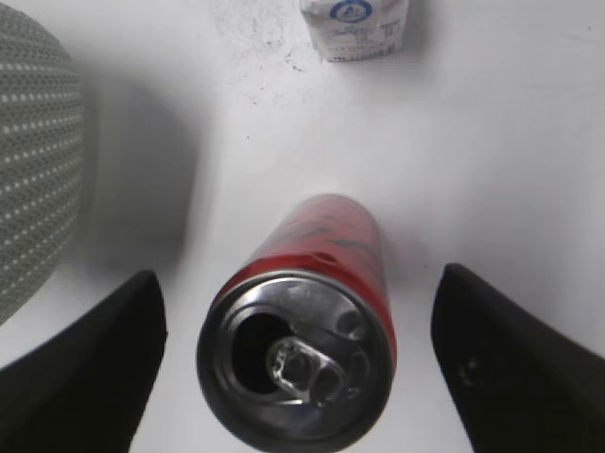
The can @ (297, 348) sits 0.011 m from the gripper's fingertips.
